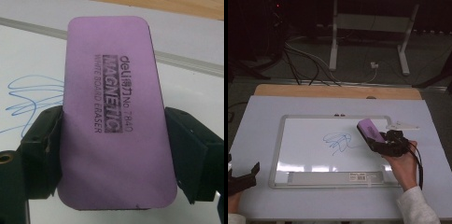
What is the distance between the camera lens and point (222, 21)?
30.1 centimetres

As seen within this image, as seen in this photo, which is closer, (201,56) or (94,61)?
(94,61)

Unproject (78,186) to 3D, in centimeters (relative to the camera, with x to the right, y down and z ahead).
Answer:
(-1.4, 3.1, 8.3)

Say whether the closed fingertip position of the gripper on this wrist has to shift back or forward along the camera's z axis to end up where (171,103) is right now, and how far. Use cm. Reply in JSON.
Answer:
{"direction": "forward", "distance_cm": 10.3}

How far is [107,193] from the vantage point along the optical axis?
8.3 centimetres

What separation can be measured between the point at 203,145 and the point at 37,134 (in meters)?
0.057

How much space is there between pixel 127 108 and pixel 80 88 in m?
0.025

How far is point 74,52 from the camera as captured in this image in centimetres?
11.1

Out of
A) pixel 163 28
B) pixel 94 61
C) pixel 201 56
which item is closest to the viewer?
pixel 94 61

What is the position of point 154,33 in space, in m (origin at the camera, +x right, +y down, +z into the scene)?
(0.060, -0.113, 0.296)

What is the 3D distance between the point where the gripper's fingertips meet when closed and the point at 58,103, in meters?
0.128

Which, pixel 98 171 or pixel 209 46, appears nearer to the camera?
pixel 98 171

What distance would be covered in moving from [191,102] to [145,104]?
0.443ft

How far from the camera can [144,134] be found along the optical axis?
0.300 feet

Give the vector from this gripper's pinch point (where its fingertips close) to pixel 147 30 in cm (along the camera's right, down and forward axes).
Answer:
(2.3, -5.5, 1.1)

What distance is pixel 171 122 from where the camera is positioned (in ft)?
0.295

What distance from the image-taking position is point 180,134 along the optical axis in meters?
0.083

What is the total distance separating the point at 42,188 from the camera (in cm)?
7.1

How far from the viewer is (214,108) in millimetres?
209

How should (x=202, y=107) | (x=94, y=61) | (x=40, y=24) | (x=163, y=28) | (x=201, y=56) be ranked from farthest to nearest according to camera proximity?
(x=40, y=24) → (x=163, y=28) → (x=201, y=56) → (x=202, y=107) → (x=94, y=61)

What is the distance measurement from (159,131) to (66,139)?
41mm

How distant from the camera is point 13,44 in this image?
296 millimetres

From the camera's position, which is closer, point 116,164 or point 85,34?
point 116,164

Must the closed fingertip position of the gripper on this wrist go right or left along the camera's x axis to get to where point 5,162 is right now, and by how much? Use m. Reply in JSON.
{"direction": "left", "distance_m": 0.032}

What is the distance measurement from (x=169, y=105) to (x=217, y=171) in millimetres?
147

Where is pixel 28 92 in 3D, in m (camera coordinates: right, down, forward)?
(-0.101, -0.024, 0.238)

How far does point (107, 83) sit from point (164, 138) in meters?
0.037
